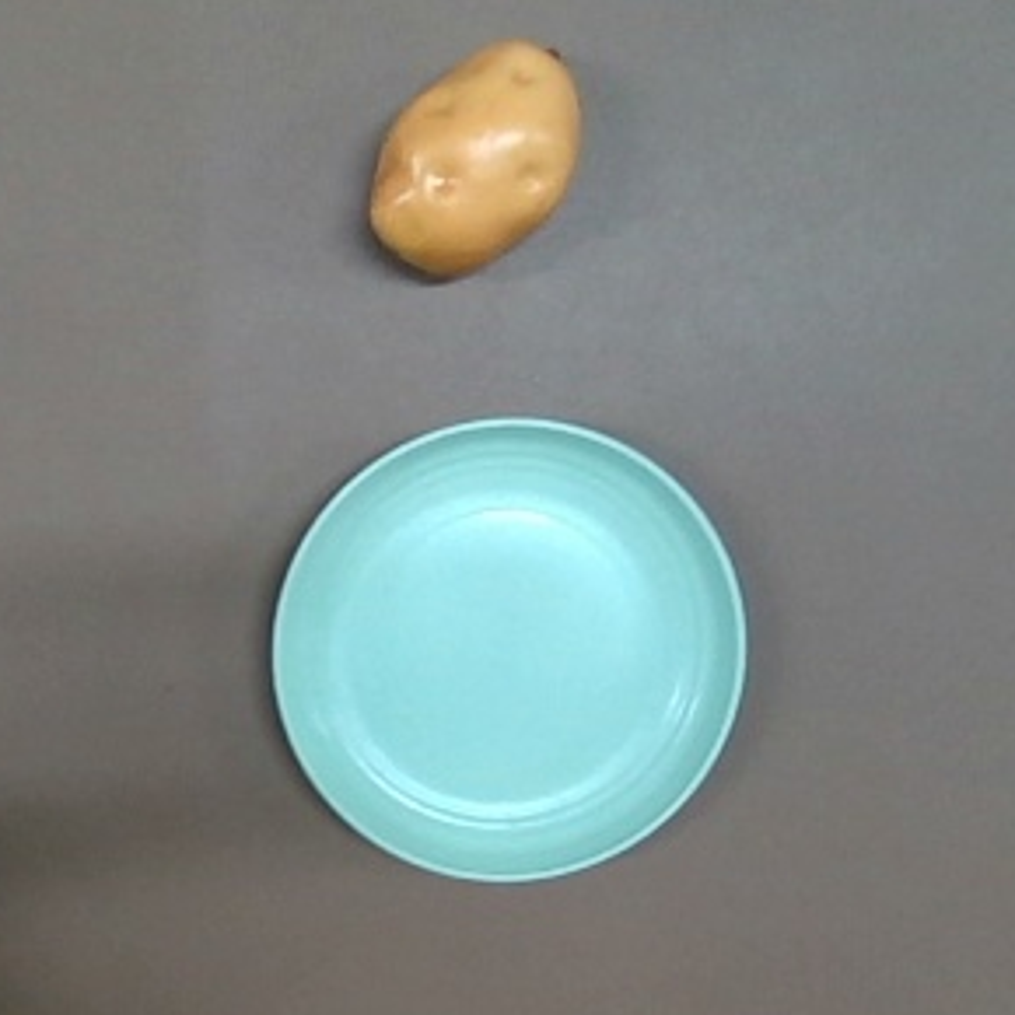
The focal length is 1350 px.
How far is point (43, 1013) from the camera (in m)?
0.638
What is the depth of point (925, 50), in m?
0.537
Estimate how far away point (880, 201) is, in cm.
54.9
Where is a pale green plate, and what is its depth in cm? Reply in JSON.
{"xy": [516, 652], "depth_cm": 58.6}
